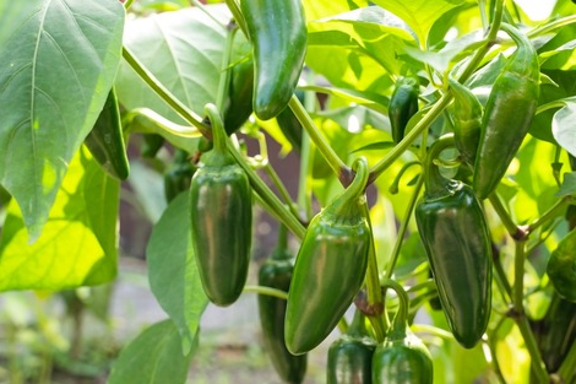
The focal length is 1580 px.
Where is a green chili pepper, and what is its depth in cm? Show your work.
Pixel: (457, 252)
Edges: (438, 141), (474, 345)
Size in the image = √((474 - 438)² + (345 - 141)²) = 207 px
True size ≈ 8.4 cm
Distance from the camera = focal length · true size / size in the image = 1580 · 8.4 / 207 = 64.1 cm
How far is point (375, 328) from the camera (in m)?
0.686
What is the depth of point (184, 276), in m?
0.697
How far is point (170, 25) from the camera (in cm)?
76.8
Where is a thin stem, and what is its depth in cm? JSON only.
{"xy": [522, 317], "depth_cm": 77.6}
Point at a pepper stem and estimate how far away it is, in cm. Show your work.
Pixel: (351, 195)
Edges: (338, 218), (365, 158)
Size in the image = √((365 - 338)² + (218 - 158)²) = 66 px
True size ≈ 2.6 cm
Distance from the camera = focal length · true size / size in the image = 1580 · 2.6 / 66 = 62.2 cm
